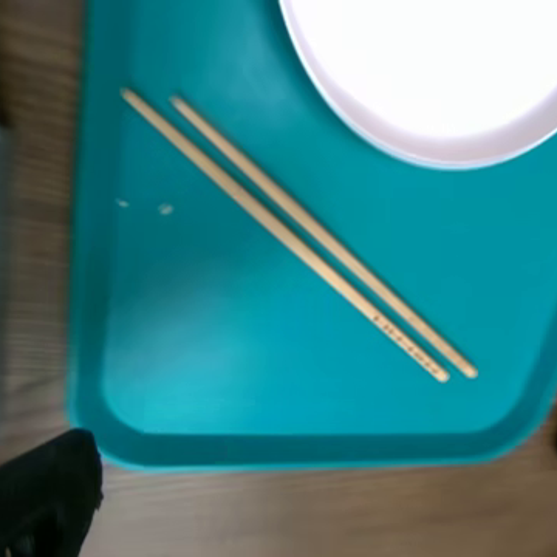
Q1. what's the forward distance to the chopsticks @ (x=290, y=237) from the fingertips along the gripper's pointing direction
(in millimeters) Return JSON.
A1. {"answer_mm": 172}

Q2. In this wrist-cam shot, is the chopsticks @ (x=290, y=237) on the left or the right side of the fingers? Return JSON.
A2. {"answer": "left"}

